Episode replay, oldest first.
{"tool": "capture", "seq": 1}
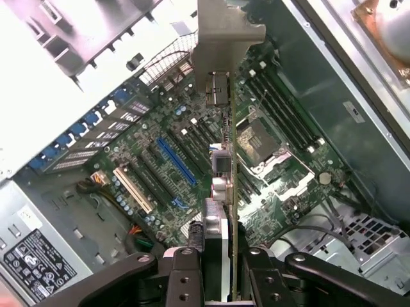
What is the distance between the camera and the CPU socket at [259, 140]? 15.6 inches
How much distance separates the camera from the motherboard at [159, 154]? 15.7 inches
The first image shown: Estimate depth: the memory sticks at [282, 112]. 15.5 inches
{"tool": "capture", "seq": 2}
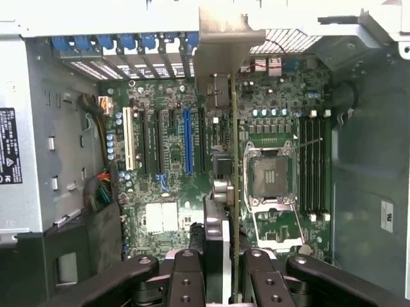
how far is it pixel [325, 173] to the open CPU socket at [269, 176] 3.3 inches
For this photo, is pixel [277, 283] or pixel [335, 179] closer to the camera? pixel [277, 283]
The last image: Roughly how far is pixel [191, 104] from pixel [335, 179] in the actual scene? 9.1 inches
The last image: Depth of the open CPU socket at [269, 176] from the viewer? 14.3 inches
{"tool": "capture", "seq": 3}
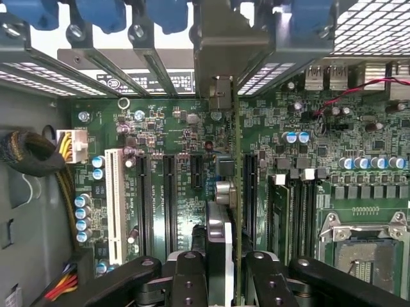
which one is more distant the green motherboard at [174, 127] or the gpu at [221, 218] the green motherboard
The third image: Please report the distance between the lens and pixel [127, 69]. 4.5 inches
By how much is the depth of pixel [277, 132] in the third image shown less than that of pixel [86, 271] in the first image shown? 2.6 inches
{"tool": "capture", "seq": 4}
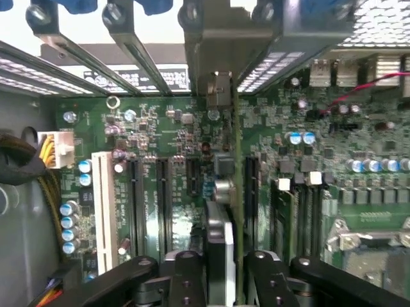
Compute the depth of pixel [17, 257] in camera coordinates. 5.7 inches
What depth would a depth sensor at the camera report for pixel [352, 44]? 5.3 inches
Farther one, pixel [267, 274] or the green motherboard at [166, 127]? the green motherboard at [166, 127]
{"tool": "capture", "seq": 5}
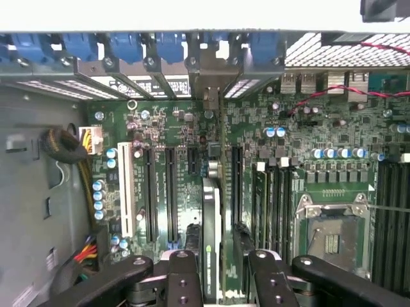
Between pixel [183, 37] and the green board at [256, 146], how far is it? 5.6 inches
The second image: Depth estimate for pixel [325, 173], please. 14.3 inches
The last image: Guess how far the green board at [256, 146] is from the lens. 9.3 inches
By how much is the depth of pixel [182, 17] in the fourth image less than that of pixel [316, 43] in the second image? 8.5 inches
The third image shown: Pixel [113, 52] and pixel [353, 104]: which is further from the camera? pixel [353, 104]
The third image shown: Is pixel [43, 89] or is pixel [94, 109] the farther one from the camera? pixel [94, 109]
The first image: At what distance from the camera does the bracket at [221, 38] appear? 3.7 inches
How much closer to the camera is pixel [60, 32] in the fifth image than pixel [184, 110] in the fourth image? 3.6 inches
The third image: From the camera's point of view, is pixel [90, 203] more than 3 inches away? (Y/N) Y
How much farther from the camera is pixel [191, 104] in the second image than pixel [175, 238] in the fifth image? 4.5 inches
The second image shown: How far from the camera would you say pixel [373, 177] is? 10.7 inches
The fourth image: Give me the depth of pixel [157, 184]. 7.0 inches
